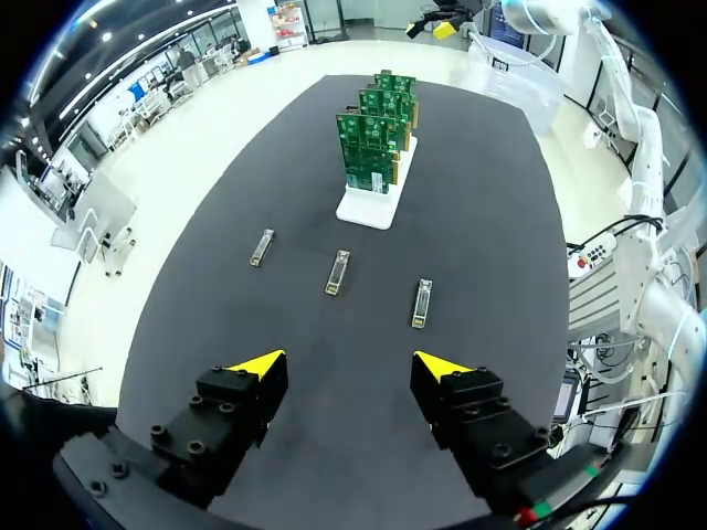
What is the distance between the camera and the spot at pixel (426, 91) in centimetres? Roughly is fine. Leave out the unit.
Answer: 51
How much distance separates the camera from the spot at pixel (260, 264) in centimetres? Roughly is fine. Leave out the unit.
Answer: 31
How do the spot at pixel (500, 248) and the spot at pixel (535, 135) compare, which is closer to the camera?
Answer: spot at pixel (500, 248)
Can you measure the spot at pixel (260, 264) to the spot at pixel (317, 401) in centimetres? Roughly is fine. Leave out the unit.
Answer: 20
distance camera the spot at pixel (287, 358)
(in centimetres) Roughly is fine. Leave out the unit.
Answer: 25
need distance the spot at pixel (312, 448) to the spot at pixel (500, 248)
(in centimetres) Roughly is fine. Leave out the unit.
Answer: 36
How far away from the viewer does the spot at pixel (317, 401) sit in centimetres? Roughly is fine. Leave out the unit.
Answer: 23
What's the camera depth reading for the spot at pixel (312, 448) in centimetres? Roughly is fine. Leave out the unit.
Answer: 20
